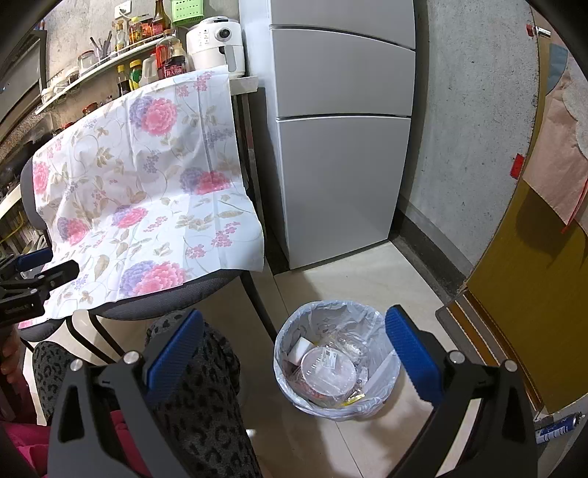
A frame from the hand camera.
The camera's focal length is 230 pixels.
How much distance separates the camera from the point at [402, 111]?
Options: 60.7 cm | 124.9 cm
60.7 cm
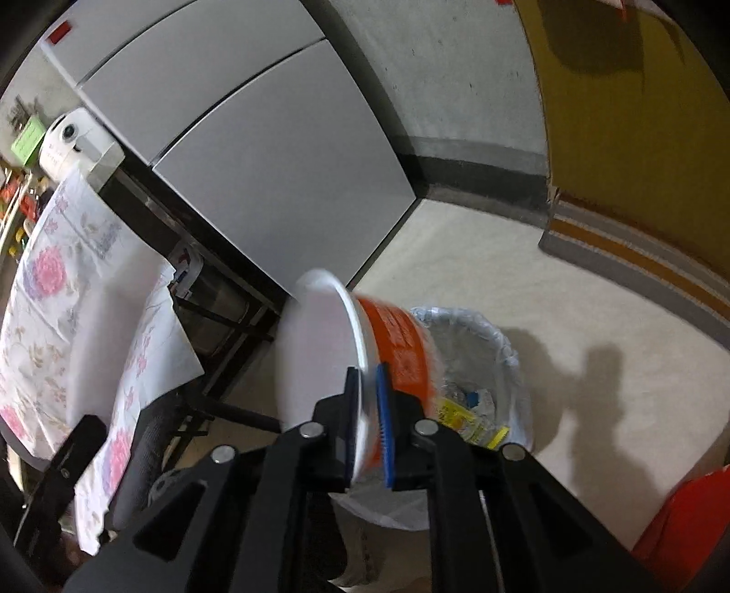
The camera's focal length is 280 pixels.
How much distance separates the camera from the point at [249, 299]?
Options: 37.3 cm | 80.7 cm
80.7 cm
